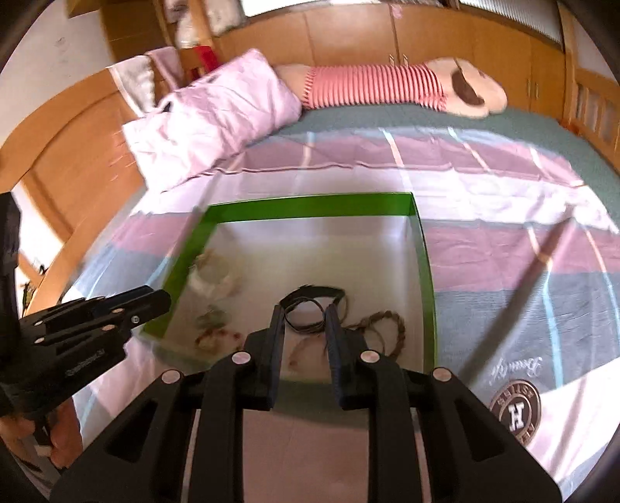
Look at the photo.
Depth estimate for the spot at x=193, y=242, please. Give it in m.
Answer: 0.289 meters.
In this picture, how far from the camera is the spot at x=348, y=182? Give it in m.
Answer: 0.415 meters.
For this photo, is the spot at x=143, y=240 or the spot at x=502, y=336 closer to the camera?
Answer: The spot at x=502, y=336.
